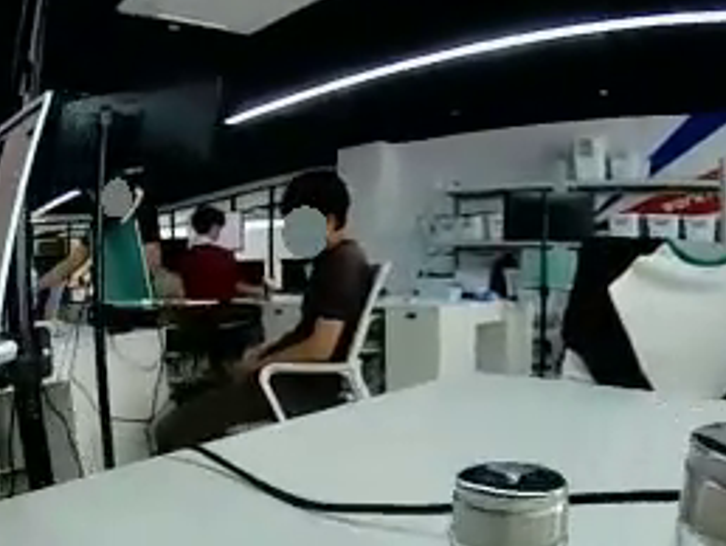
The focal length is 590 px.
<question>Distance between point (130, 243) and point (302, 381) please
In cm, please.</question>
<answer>Approximately 70.0 centimeters.</answer>
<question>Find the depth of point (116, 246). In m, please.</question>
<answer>Approximately 1.738 meters.</answer>
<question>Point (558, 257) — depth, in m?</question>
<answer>Approximately 3.914 meters.</answer>
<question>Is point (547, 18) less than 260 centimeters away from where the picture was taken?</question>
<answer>No.</answer>
